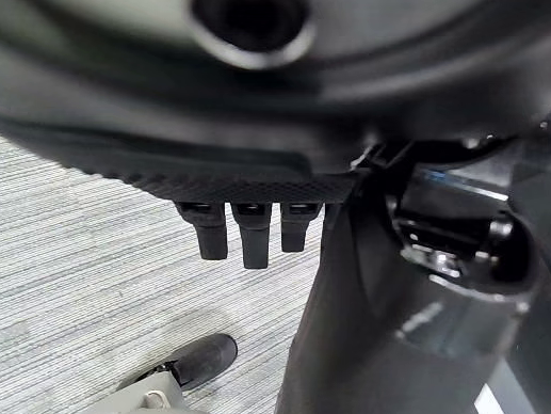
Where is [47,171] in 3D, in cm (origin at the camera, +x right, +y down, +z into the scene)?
(-38.2, -5.7, 58.1)

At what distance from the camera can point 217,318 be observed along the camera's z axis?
0.563 m

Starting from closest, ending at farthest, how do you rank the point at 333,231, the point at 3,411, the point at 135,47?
the point at 135,47 < the point at 333,231 < the point at 3,411

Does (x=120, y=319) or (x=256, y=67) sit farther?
(x=120, y=319)

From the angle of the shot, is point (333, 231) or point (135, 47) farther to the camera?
point (333, 231)

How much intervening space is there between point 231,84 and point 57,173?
25.25 inches

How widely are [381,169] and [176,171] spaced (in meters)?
0.044

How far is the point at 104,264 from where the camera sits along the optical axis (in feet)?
1.805

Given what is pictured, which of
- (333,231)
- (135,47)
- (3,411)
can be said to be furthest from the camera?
(3,411)

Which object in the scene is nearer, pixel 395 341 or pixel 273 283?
pixel 395 341

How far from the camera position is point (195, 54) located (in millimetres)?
52

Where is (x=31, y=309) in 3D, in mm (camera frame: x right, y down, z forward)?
(-370, 158, 508)

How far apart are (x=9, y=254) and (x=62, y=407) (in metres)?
0.245

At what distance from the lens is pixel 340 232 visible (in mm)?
77

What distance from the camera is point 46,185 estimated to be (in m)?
0.572

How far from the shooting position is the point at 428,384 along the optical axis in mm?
65

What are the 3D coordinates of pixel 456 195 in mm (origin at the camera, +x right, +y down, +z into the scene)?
(38, -2, 65)

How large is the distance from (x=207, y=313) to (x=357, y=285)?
1.761ft

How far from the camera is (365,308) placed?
6.9cm

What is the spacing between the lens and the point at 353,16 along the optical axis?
0.155ft

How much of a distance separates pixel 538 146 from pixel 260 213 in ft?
0.294

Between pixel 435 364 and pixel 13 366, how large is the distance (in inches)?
24.52

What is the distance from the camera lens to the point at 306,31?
0.162 feet
